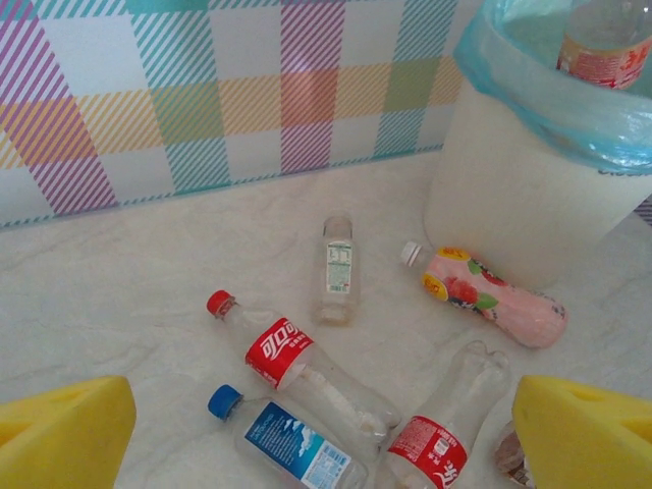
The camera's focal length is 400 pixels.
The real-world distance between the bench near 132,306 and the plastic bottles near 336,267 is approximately 25.6 centimetres.
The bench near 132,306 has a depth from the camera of 49.2 centimetres.
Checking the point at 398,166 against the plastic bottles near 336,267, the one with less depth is the plastic bottles near 336,267.
